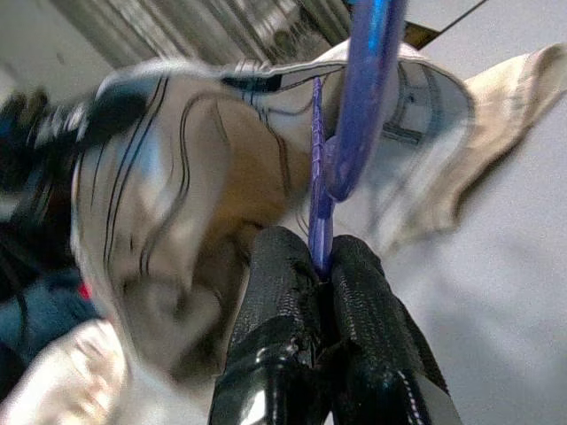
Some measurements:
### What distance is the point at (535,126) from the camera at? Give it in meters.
Close to 0.270 meters.

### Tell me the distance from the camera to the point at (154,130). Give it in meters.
0.235 meters, roughly.

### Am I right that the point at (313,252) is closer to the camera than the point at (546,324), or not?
Yes.

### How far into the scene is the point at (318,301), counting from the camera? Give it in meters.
Roughly 0.072 meters.

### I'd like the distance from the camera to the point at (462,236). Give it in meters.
I'd estimate 0.240 meters.

